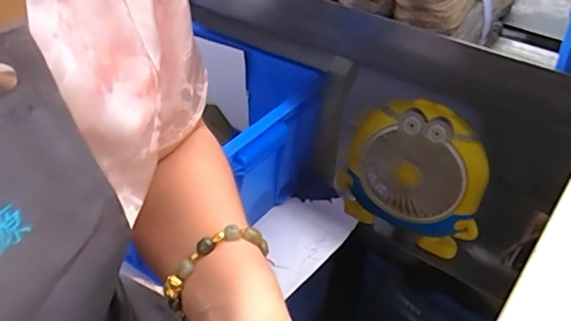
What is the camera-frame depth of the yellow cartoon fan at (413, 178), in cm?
90.4
